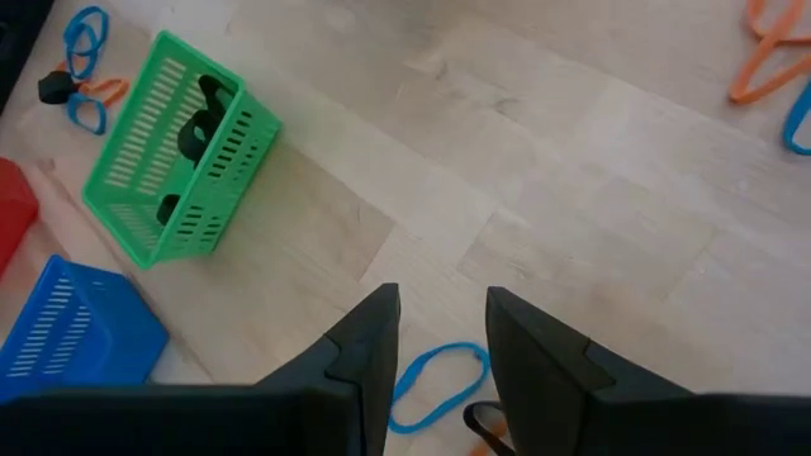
**Where does the blue basket seen at x=89, y=336 sit relative to the end effector, in its frame, along all three axes? Report lengths in cm.**
I'd say 31.4 cm to the left, 17.4 cm down and 23.0 cm forward.

**need to line the fingers up with the green basket seen at x=142, y=171, which way, left or right?**
Looks like left.

**what depth is the green basket seen at x=142, y=171 at
Report lengths in cm.**
It's about 35.0 cm away.

